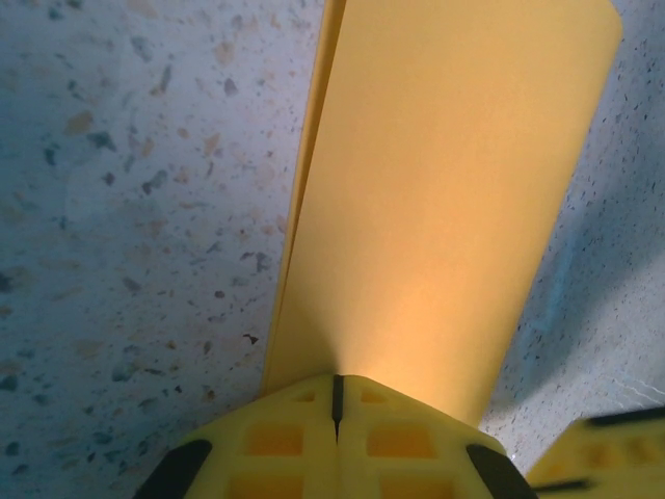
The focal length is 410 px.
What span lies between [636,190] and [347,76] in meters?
0.17

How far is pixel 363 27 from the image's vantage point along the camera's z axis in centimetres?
6.9

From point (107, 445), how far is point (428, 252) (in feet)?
0.25

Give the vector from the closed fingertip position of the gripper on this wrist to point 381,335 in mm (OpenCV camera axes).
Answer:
(11, -13, 6)

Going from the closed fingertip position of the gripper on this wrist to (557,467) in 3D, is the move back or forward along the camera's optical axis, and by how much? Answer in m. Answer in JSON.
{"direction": "forward", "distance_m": 0.033}

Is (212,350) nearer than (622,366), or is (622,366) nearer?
(212,350)

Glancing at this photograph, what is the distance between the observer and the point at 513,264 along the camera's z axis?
129 mm

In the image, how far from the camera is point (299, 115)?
68 mm

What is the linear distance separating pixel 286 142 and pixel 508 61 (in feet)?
0.21

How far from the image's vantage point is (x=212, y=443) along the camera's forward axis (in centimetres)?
6.3

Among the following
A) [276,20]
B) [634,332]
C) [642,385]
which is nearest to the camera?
[276,20]

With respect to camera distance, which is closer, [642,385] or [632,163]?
[632,163]

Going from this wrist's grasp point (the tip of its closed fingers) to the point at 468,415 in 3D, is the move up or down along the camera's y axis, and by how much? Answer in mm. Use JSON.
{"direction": "down", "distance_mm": 25}

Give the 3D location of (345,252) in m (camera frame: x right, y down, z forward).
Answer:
(0.003, 0.001, 0.083)

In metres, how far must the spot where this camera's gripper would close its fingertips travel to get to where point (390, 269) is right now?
0.03

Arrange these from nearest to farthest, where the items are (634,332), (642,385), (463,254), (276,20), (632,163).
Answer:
(276,20) → (463,254) → (632,163) → (634,332) → (642,385)

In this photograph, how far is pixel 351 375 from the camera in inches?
3.49

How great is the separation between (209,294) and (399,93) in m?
0.05

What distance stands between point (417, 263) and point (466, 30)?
0.170ft

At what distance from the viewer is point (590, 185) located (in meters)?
0.15

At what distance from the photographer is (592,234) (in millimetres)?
165

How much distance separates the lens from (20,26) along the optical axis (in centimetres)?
4.4

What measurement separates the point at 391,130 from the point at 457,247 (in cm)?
4.1

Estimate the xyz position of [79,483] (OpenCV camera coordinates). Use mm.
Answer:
(-40, 37, 64)

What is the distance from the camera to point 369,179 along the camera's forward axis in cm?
8.0

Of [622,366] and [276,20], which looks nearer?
[276,20]

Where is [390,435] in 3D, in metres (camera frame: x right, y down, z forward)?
(0.010, 0.033, 0.071)
